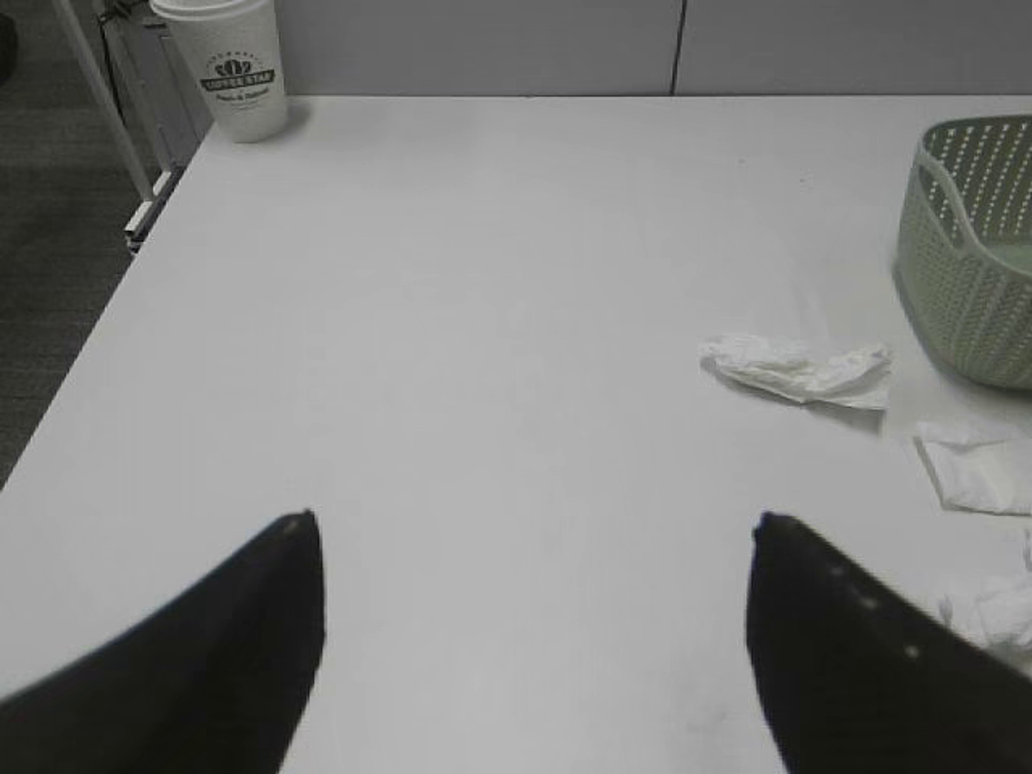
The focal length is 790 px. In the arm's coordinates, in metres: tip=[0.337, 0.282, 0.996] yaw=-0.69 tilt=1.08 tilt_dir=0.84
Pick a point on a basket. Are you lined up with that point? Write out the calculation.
Basket: at (965, 224)
Going straight down, the gripper lands: below the image
Error right in the image ≈ 0.234 m
Error up in the image ≈ 0.271 m
Image right, in the arm's axes = (cos(yaw), sin(yaw)) = (cos(-0.69), sin(-0.69)) = (0.771, -0.637)
Image up, in the arm's axes = (-sin(yaw), cos(yaw)) = (0.637, 0.771)
Move = error right × image right + error up × image up = 0.234 × (0.771, -0.637) + 0.271 × (0.637, 0.771) = (0.353, 0.060) m
Target = tip + move = (0.337, 0.282) + (0.353, 0.060) = (0.690, 0.342) m
Length of the move = √(0.353² + 0.060²) = 0.358 m
Lined up (within 0.02 m)? 0.358 ≥ 0.02, so no
